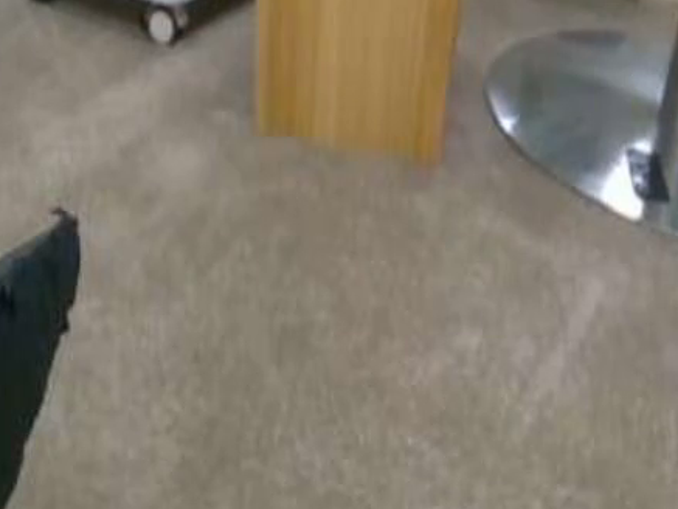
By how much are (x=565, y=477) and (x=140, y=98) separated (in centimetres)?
66.0

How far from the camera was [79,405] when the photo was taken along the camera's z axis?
1.925ft

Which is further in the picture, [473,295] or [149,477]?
[473,295]

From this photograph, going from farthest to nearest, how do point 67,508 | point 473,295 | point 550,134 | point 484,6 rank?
point 484,6 > point 550,134 > point 473,295 > point 67,508

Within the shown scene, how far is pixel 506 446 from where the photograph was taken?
589 millimetres

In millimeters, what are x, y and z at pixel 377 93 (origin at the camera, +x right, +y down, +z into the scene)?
(44, -141, 879)

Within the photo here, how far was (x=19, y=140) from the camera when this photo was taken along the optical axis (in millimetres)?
879

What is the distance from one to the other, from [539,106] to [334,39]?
0.32m

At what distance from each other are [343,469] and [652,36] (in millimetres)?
1004

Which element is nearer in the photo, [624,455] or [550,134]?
[624,455]

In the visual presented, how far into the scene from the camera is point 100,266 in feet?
2.35

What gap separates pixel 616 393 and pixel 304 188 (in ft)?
1.22

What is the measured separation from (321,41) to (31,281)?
78.6 centimetres

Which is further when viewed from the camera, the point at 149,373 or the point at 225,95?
the point at 225,95

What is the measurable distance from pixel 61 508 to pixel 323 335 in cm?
24.5

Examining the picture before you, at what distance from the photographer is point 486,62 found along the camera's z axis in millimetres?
1147

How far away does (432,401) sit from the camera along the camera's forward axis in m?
0.62

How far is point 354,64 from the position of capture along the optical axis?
0.87 m

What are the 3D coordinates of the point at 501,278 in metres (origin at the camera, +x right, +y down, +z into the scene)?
(0.160, 0.017, 0.749)

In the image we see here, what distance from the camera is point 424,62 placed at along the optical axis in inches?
33.43

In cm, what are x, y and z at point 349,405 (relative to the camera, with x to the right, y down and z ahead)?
(0.8, 9.1, 60.7)

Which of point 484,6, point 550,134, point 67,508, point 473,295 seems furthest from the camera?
point 484,6

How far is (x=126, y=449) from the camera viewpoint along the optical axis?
0.56 m
